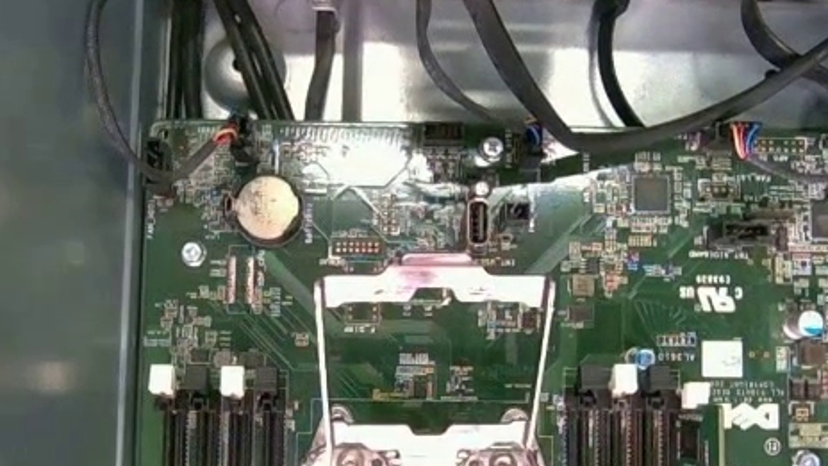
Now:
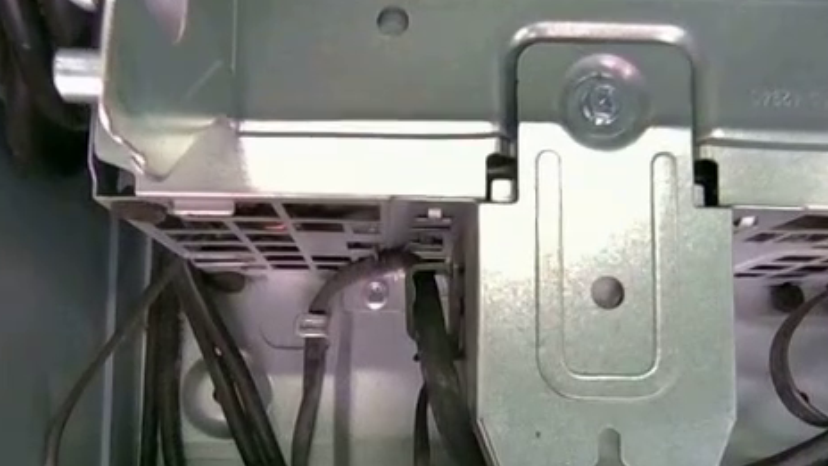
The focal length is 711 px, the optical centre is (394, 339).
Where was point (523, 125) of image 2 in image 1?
out of view
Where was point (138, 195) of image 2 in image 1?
out of view
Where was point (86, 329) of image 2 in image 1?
out of view
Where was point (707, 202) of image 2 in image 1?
out of view
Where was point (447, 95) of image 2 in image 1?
out of view
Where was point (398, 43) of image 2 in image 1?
out of view
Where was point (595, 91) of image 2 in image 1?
out of view
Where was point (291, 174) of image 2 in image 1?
out of view
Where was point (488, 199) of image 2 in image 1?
out of view
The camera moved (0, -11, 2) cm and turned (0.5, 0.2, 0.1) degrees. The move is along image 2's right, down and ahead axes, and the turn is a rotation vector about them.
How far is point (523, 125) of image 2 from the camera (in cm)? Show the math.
Match in image 1: out of view, so can't triangulate
Depth by eye: about 13.3 cm
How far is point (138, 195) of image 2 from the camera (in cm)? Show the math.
Match in image 1: out of view, so can't triangulate
Depth by eye: about 13.5 cm
